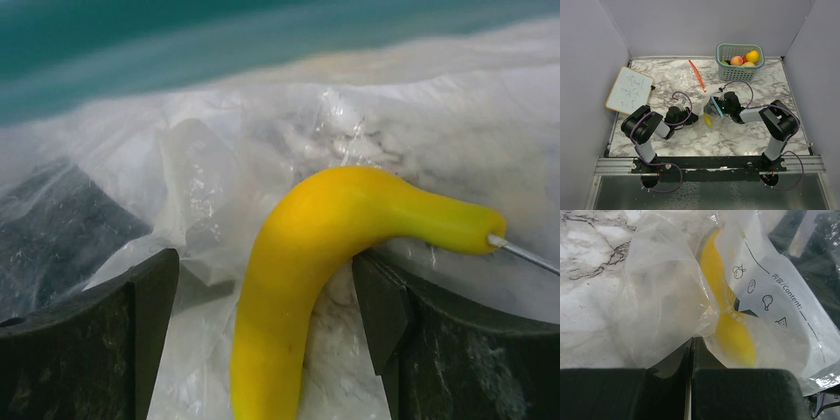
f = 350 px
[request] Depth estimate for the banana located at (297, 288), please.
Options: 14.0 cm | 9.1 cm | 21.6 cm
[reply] 14.0 cm
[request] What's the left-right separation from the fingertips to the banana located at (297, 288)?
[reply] Right by 1.3 cm.
